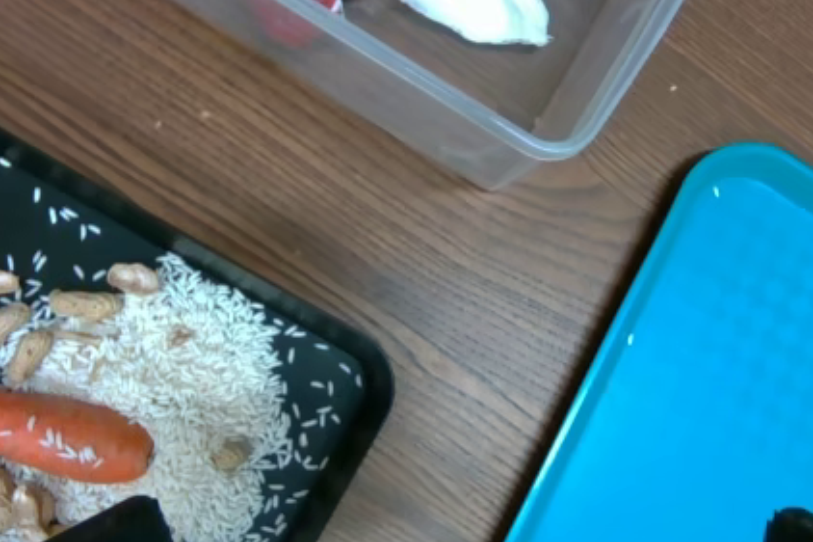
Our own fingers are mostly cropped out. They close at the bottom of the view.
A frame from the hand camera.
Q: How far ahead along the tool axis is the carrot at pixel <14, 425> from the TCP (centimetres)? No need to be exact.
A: 13 cm.
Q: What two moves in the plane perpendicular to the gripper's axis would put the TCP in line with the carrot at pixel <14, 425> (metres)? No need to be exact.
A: 0.18 m to the left / 0.08 m down.
